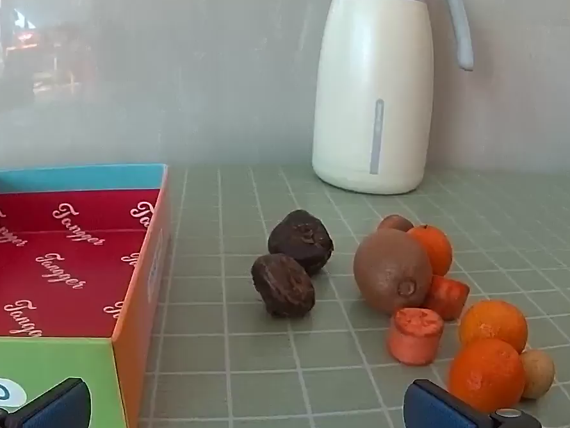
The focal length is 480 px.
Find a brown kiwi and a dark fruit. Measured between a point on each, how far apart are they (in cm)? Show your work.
Brown kiwi: pixel (389, 263), depth: about 26.9 cm
Dark fruit: pixel (282, 283), depth: about 27.1 cm
Gap across the image: about 6.3 cm
Depth gap = 27.1 - 26.9 = 0.2 cm
Straight-line distance = sqrt(gap across the image^2 + depth gap^2) = sqrt(6.3^2 + 0.2^2) = 6.3 cm
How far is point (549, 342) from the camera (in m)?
0.259
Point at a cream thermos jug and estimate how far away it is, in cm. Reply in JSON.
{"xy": [375, 75], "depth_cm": 43.2}
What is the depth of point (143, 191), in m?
0.375
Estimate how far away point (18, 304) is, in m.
0.285
